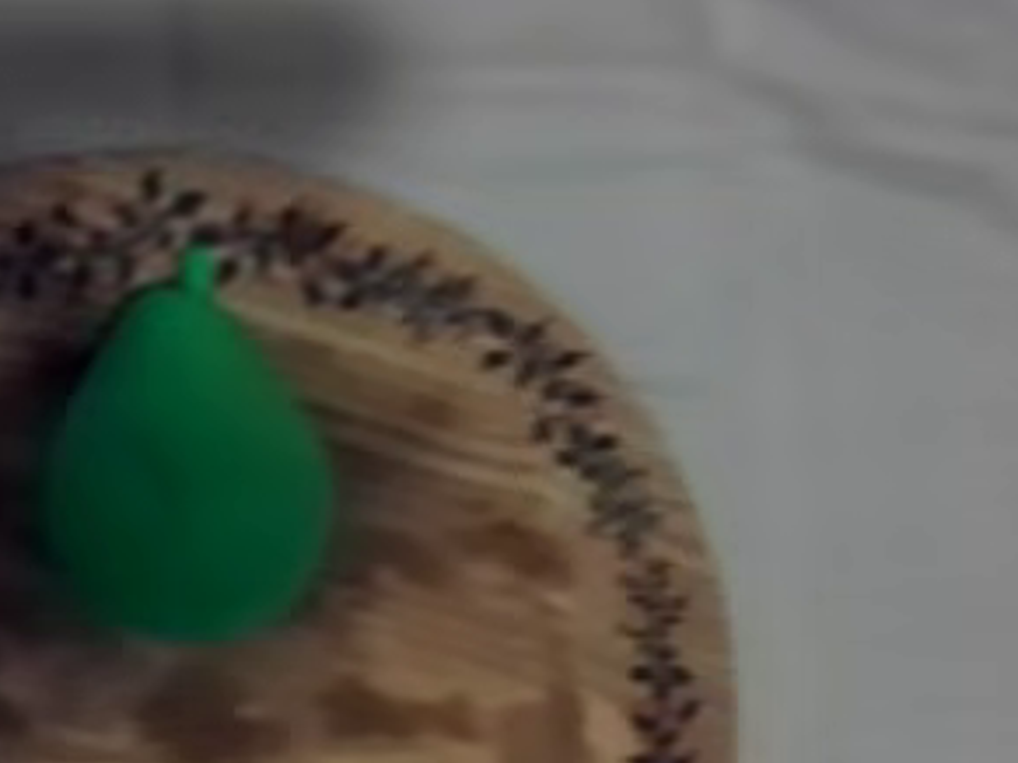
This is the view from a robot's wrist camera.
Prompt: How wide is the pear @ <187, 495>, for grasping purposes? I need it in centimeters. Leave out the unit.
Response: 6

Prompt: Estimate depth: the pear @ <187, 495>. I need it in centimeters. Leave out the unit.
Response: 27

